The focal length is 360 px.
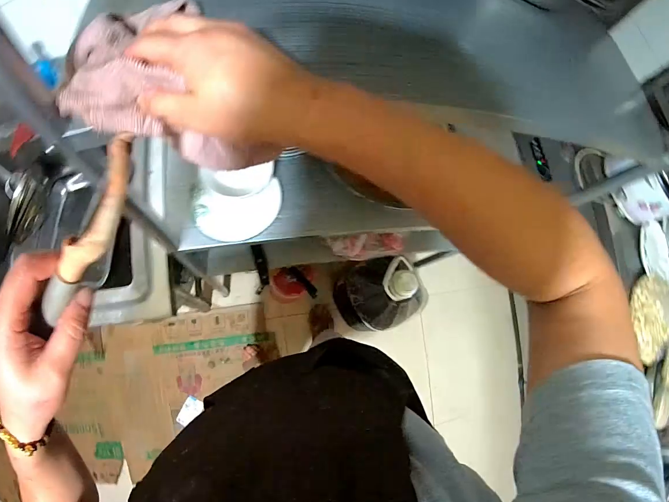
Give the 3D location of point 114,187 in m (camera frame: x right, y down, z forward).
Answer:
(-0.101, -0.032, 0.139)

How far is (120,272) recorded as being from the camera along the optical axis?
23.60 inches

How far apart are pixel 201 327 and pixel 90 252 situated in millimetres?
1238

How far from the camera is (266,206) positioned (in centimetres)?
59.6

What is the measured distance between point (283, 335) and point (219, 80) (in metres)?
1.27

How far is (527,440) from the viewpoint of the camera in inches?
6.34

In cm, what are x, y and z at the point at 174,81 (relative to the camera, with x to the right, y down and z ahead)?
(-9.4, -10.5, 18.1)

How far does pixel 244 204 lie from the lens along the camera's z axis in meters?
0.59

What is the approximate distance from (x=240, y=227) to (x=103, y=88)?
41.6 centimetres

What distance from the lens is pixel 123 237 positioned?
617 mm

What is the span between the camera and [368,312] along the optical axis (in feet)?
3.69

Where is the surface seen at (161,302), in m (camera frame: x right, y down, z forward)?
(-0.320, 0.090, 0.596)

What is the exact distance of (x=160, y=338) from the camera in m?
1.25

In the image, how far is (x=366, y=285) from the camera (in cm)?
110.3

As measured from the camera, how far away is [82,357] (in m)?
1.16
